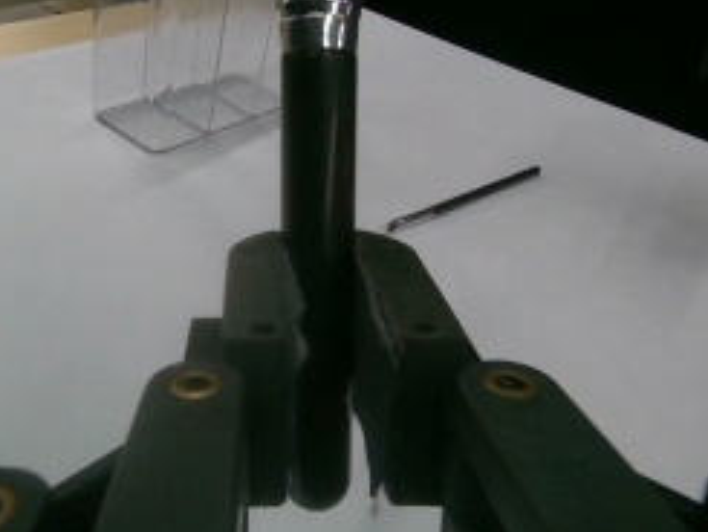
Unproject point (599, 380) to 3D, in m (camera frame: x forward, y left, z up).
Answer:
(0.289, -0.103, -0.049)

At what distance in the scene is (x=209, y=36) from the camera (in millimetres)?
318

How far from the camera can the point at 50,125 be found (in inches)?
12.96

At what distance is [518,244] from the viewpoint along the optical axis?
0.358 meters

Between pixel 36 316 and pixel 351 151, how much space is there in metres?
0.190

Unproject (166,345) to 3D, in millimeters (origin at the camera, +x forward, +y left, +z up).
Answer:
(235, 73, -31)

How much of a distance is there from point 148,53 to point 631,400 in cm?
27.4

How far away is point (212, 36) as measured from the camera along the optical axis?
32.1cm

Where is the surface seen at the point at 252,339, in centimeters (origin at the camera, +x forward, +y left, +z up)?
(7.0, 1.2, -0.8)

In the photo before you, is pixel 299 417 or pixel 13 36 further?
pixel 13 36

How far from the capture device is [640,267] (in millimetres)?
370

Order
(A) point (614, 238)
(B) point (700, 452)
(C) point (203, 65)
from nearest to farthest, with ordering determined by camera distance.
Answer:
(B) point (700, 452), (C) point (203, 65), (A) point (614, 238)

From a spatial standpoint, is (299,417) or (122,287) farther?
(122,287)

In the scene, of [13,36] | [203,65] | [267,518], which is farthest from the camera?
[13,36]

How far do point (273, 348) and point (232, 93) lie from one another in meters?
0.317

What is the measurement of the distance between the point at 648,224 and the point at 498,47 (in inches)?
22.44

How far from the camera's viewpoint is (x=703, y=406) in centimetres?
29.4

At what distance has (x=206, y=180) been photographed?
328 millimetres

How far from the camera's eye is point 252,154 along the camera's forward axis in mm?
359

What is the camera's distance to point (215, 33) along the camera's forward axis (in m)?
0.321

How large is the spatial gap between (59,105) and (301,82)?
0.324 metres

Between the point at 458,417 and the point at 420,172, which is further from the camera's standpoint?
the point at 420,172

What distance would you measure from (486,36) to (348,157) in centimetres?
90.2
